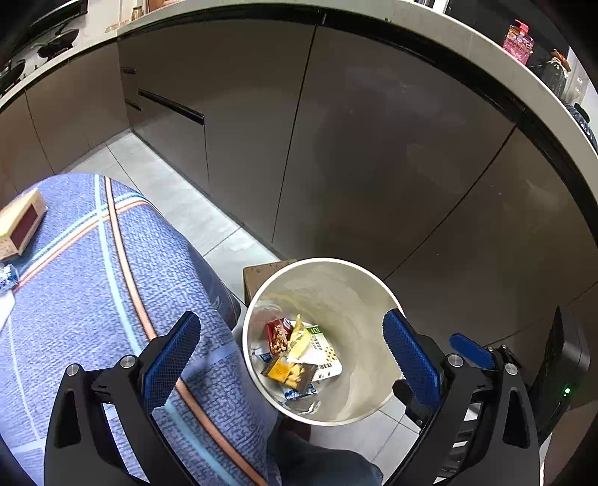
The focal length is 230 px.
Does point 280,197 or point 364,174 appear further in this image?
point 280,197

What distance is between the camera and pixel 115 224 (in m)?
0.15

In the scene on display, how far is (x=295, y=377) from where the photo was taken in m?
0.33

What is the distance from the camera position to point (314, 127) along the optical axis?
0.39 metres

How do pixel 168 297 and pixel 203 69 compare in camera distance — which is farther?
pixel 203 69

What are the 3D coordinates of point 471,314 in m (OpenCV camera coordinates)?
(0.394, 0.141, 0.380)

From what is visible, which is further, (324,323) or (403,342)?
(324,323)

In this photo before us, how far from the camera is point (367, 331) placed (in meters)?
0.33

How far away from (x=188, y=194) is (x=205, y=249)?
30.4 cm

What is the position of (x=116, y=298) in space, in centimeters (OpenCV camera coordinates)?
(-12.1, 3.3, 11.9)

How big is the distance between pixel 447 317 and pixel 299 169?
492mm

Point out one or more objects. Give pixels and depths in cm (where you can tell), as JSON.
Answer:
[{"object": "blue-cloth table", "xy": [93, 299]}, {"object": "red packet", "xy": [277, 333], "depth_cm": 36.1}, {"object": "white bin", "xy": [374, 295], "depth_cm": 29.2}, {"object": "small box", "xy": [21, 222]}, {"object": "blue-white scrap", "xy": [8, 277]}, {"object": "yellow chip packet", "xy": [290, 370], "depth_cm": 33.0}]

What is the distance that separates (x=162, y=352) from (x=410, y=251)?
0.45m

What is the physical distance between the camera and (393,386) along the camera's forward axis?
142 mm

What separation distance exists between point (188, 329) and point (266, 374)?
0.29 meters

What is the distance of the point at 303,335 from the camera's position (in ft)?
1.24

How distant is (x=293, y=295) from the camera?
338 millimetres

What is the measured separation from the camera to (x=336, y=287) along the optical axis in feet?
1.07
